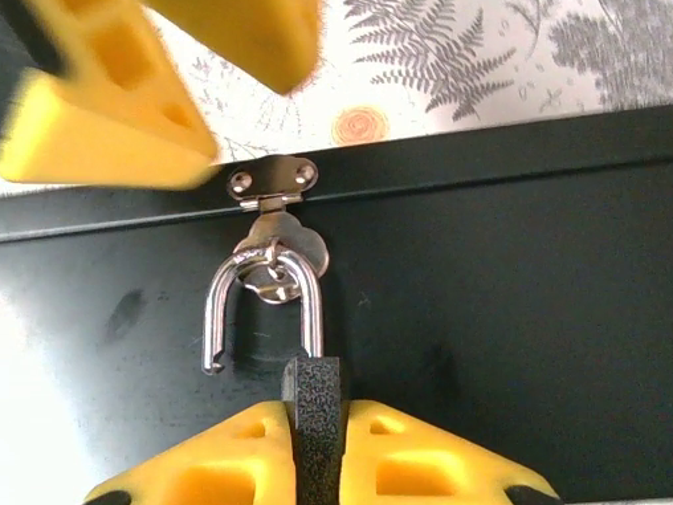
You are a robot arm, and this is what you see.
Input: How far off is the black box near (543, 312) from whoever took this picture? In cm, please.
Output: Around 11 centimeters.
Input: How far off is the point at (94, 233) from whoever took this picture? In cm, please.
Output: Around 13 centimeters.
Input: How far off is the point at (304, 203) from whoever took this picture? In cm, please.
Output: Around 13 centimeters.
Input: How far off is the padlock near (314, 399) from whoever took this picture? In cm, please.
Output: Around 8 centimeters.
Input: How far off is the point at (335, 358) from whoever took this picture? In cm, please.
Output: Around 9 centimeters.
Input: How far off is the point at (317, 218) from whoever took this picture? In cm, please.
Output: Around 12 centimeters.
